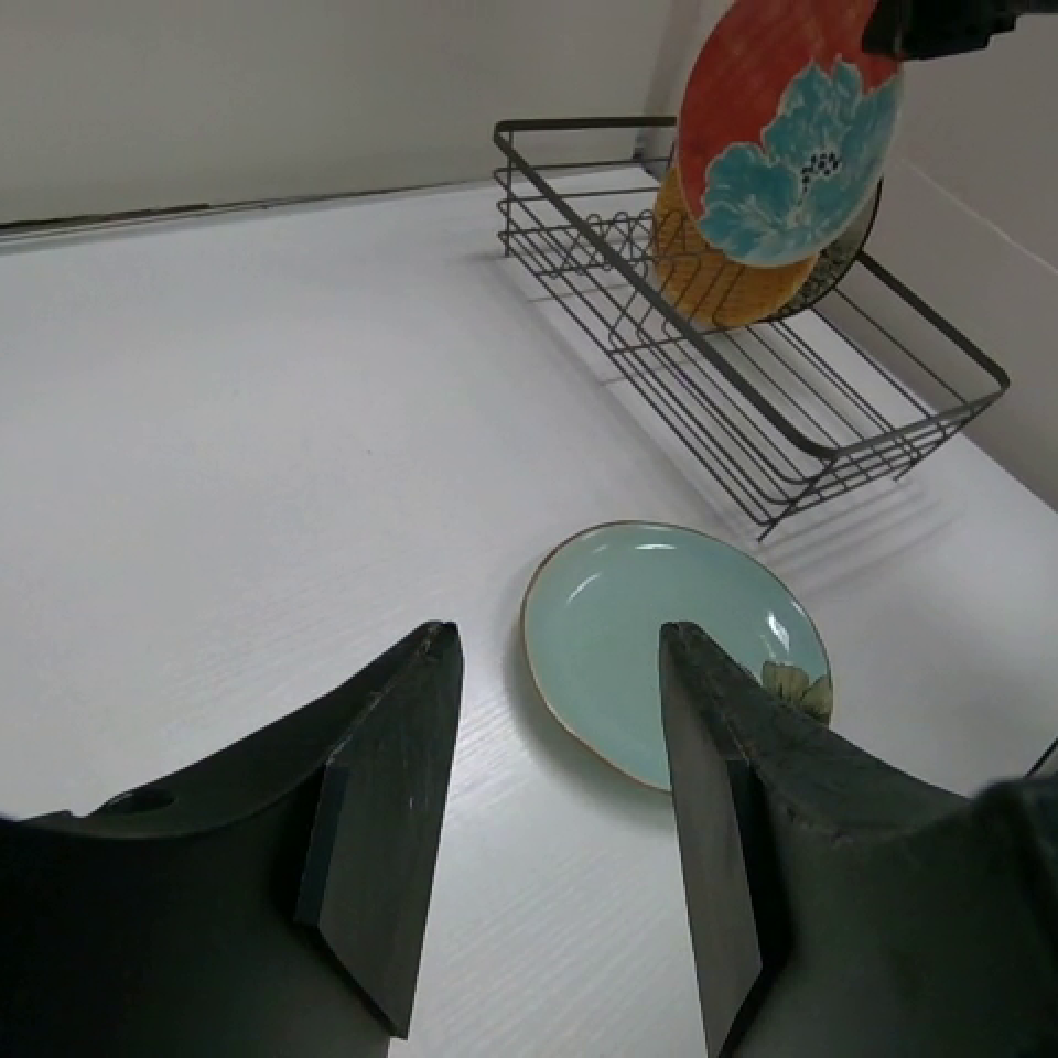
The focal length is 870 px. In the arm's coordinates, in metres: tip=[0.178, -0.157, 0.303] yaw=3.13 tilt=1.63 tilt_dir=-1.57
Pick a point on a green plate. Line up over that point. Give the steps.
Green plate: at (598, 600)
Spot straight below the gripper: (379, 1038)
Error right in the image ≈ 0.096 m
Error up in the image ≈ 0.249 m
Image right, in the arm's axes = (cos(yaw), sin(yaw)) = (cos(3.13), sin(3.13)) = (-1.000, 0.012)
Image up, in the arm's axes = (-sin(yaw), cos(yaw)) = (-0.012, -1.000)
Move = error right * image right + error up * image up = 0.096 * (-1.000, 0.012) + 0.249 * (-0.012, -1.000) = (-0.099, -0.248) m
New position = tip + move = (0.178, -0.157) + (-0.099, -0.248) = (0.079, -0.405) m
Distance to move = sqrt((-0.099)^2 + (-0.248)^2) = 0.267 m
Already lined up (within 0.02 m)? 0.267 >= 0.02, so no
